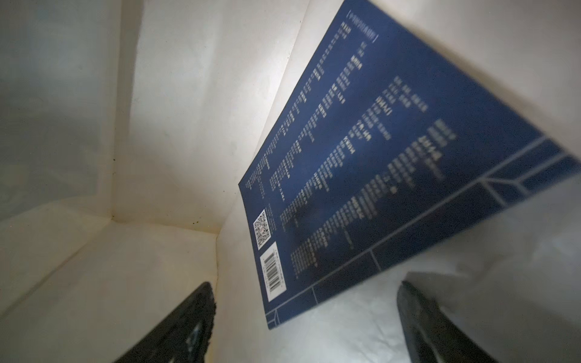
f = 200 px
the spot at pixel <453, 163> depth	8.4 cm
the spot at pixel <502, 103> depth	7.4 cm
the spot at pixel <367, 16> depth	11.6 cm
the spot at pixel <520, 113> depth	7.2 cm
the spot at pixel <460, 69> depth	8.4 cm
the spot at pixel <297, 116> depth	16.2 cm
